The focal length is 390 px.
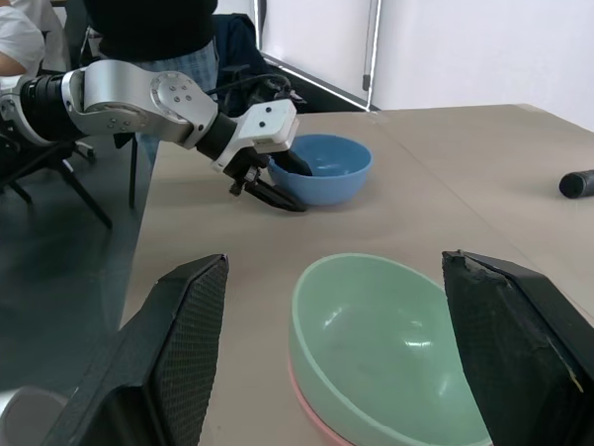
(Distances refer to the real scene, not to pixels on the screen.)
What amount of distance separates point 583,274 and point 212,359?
403 mm

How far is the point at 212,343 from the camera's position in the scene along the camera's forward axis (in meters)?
0.09

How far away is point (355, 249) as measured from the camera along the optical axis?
0.39m

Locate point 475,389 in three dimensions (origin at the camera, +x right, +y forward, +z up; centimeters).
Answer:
(3.7, 8.0, -3.4)

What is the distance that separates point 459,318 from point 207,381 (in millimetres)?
58

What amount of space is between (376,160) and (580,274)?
28.7 cm

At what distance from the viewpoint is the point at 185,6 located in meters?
0.88

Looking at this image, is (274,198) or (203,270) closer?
(203,270)

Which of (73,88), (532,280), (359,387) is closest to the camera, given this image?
(532,280)

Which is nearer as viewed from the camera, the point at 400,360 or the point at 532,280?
the point at 532,280

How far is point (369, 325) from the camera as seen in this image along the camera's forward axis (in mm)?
268

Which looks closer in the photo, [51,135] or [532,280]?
[532,280]

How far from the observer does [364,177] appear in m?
0.43

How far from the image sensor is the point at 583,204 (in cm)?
47.4

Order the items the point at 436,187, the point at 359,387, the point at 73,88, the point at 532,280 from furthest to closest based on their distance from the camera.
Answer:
1. the point at 436,187
2. the point at 73,88
3. the point at 359,387
4. the point at 532,280

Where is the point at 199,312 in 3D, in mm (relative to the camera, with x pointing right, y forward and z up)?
(-20, 78, -18)

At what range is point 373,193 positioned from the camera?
48.0 centimetres

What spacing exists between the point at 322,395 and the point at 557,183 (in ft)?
1.63

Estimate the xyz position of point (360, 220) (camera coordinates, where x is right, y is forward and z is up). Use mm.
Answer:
(70, 431, 3)

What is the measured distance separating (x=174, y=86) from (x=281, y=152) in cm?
12.4

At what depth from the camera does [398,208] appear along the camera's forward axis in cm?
45.5

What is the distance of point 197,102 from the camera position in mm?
368

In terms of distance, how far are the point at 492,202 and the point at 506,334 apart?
0.46m
